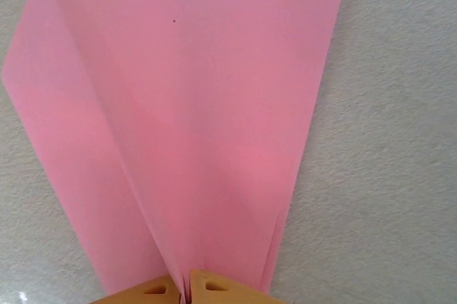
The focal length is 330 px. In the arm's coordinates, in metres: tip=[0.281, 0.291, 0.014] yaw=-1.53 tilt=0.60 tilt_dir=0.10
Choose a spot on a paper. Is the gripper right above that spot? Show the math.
Paper: at (187, 118)
Where the gripper would land: (187, 284)
Gap right in the image ~ 0.000 m
Gap up in the image ~ 0.049 m
Image right, in the arm's axes = (cos(yaw), sin(yaw)) = (cos(-1.53), sin(-1.53)) = (0.041, -0.999)
Image up, in the arm's axes = (-sin(yaw), cos(yaw)) = (0.999, 0.041)
Move = gap right * image right + gap up * image up = 0.000 * (0.041, -0.999) + 0.049 * (0.999, 0.041) = (0.049, 0.002) m
New position = tip + move = (0.281, 0.291) + (0.049, 0.002) = (0.330, 0.293) m
Distance to move = sqrt(0.049**2 + 0.002**2) = 0.049 m
Lined up (within 0.02 m)? 0.049 >= 0.02, so no
